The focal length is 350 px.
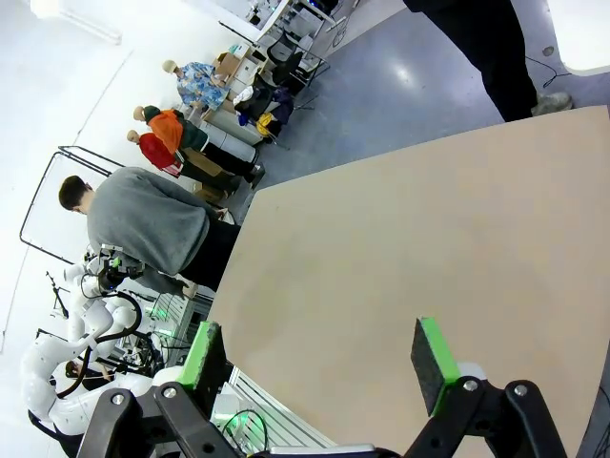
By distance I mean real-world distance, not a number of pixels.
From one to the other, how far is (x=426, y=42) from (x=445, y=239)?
255.3cm

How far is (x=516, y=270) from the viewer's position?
408 mm

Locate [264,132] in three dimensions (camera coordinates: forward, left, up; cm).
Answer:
(384.0, 48.7, 118.5)

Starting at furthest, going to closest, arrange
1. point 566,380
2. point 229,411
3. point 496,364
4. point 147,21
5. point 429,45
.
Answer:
point 147,21 → point 429,45 → point 229,411 → point 496,364 → point 566,380

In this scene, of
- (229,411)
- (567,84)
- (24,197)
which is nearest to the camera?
(229,411)

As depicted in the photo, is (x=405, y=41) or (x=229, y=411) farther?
(x=405, y=41)

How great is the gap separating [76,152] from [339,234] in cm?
342.3

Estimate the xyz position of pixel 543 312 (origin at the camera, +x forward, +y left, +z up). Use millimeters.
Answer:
(352, -296, -97)

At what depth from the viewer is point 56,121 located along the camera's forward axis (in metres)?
2.79

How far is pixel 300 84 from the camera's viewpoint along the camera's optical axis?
4.01 m

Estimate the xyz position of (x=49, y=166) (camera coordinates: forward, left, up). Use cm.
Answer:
(279.4, 264.7, 70.3)

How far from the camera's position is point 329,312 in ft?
2.28

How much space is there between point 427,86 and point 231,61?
2554 millimetres

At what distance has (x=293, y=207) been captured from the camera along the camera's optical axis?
1022 millimetres

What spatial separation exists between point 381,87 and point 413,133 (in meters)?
0.81

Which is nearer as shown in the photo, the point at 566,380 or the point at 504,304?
the point at 566,380

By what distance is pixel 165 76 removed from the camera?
3471mm

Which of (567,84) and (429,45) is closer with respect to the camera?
(567,84)

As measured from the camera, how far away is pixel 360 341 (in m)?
0.59

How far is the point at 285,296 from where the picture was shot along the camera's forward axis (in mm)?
851

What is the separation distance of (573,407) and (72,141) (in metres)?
4.00

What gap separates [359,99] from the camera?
287.5 centimetres

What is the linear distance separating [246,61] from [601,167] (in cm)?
425.8
